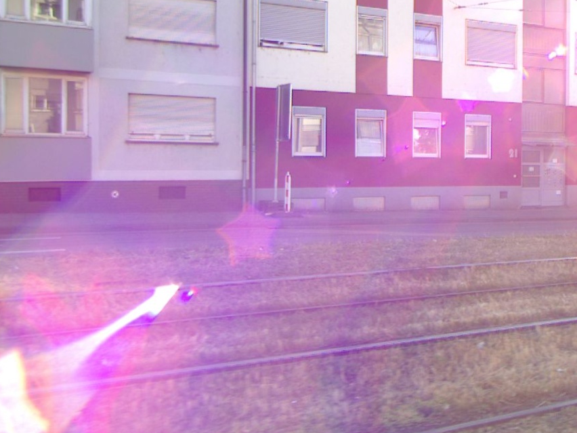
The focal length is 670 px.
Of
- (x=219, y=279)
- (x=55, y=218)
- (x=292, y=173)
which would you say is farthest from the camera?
(x=292, y=173)

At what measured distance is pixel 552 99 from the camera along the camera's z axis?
2503 centimetres

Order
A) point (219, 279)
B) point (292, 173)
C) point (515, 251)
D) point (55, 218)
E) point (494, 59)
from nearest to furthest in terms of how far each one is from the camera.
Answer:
point (219, 279) → point (515, 251) → point (55, 218) → point (292, 173) → point (494, 59)

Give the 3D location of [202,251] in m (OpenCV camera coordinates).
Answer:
(-1.16, 0.46, 9.54)

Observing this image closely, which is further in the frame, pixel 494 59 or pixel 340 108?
pixel 494 59

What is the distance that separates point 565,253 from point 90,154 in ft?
43.9

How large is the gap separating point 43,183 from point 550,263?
45.9 ft

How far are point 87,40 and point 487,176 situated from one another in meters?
13.9

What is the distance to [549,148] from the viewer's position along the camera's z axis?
962 inches

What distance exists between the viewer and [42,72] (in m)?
18.8

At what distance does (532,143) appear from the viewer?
953 inches

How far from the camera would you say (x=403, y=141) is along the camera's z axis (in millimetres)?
22145

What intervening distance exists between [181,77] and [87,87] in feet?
8.39

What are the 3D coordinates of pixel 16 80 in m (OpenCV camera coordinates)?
(-7.34, -3.60, 18.94)

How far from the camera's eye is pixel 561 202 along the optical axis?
24323 mm

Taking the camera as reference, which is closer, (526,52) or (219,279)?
(219,279)

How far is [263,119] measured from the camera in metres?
20.5

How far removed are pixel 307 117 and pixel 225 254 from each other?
12.6m

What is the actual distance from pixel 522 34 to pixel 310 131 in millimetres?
11090

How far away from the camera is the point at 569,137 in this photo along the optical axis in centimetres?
2360

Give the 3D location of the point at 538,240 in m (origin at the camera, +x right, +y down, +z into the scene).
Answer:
(4.25, 0.40, 10.97)

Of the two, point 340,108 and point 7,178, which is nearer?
point 7,178

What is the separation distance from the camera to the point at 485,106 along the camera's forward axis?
2316 cm
